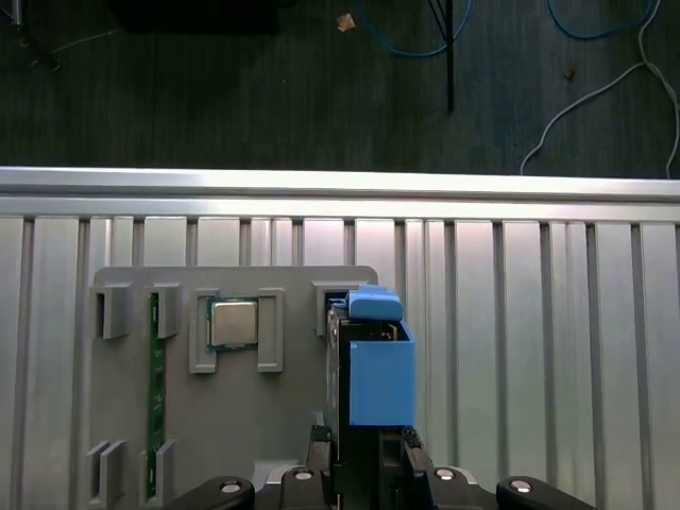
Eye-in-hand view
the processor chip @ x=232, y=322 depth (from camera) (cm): 29.5
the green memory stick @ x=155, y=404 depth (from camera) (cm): 28.1
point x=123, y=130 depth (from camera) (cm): 112.5
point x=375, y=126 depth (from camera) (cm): 117.5
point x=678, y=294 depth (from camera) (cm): 34.3
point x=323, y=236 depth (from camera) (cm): 32.2
